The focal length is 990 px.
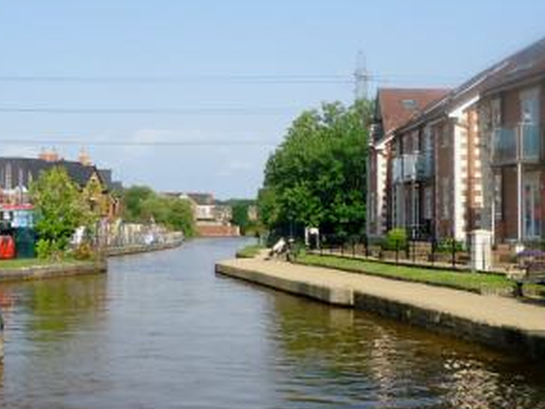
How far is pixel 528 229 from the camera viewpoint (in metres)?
30.9

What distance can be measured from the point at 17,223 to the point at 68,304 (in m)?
34.4

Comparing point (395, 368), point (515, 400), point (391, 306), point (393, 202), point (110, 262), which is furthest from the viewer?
point (110, 262)

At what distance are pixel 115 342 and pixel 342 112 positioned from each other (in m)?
43.7

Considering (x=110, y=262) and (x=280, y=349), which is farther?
(x=110, y=262)

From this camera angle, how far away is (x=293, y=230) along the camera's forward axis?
69173 mm

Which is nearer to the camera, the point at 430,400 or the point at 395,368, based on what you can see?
the point at 430,400

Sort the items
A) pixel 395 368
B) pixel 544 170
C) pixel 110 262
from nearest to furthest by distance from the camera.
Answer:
pixel 395 368 → pixel 544 170 → pixel 110 262

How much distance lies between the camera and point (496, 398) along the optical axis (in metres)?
12.4

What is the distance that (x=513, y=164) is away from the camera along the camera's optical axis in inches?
1224

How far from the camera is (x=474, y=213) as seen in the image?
36754 millimetres

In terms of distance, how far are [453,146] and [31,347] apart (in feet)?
75.5

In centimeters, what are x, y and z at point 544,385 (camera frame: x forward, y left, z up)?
(1324, -364, -243)

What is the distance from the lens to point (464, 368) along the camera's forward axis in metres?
14.9

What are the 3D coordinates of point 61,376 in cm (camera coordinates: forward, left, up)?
(1461, 313, -255)

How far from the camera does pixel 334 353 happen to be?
675 inches

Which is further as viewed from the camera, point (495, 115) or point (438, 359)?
point (495, 115)

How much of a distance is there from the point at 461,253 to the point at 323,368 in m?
19.6

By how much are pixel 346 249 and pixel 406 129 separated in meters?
8.06

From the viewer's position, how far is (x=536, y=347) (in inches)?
590

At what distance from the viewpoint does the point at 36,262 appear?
4846 centimetres

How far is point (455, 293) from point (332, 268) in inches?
601

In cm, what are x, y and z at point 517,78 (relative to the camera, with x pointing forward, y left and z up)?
(3099, -765, 394)
